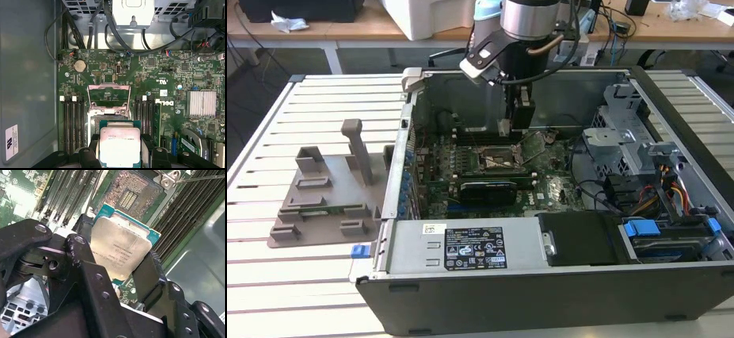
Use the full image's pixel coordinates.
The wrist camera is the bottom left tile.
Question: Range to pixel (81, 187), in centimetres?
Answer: 21.8 cm

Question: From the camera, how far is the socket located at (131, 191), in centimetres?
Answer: 22.3 cm

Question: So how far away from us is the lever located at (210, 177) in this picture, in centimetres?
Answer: 21.9 cm

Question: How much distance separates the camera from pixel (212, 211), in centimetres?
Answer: 24.3 cm

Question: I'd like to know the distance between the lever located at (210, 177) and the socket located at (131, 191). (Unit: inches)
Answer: 3.2 in

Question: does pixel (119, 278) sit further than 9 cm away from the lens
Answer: yes

